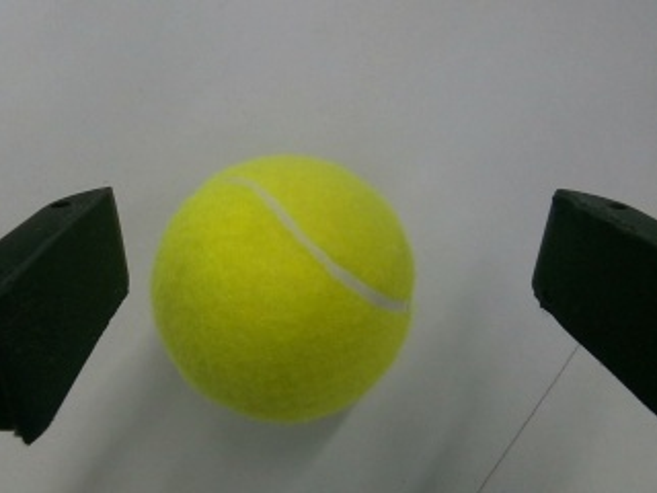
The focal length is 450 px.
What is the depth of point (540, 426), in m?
0.150
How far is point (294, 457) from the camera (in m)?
0.139
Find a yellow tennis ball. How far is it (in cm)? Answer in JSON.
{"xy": [282, 286], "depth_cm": 8.8}
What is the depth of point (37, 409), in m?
0.066
